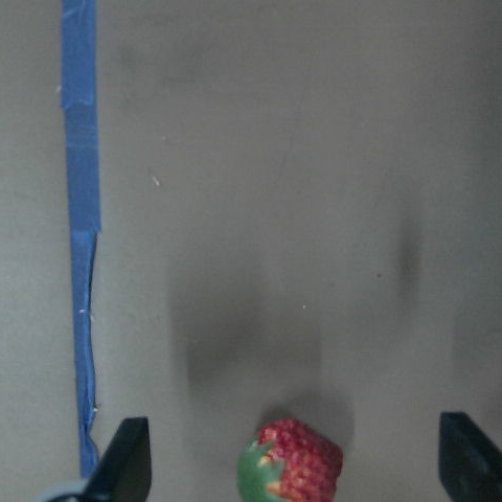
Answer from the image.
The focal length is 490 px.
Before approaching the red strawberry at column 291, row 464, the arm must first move 0 mm to the left and 9 mm down.
